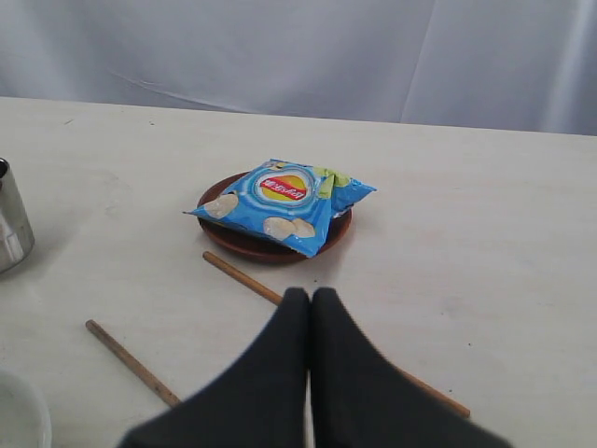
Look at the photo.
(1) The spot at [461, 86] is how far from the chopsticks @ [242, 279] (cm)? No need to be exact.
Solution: 66cm
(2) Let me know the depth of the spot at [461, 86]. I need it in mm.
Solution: 872mm
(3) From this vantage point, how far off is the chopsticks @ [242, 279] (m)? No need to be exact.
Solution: 0.39m
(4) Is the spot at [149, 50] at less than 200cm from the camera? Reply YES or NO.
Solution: YES
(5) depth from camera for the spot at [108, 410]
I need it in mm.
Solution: 294mm
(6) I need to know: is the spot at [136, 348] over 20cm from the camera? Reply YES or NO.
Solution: YES
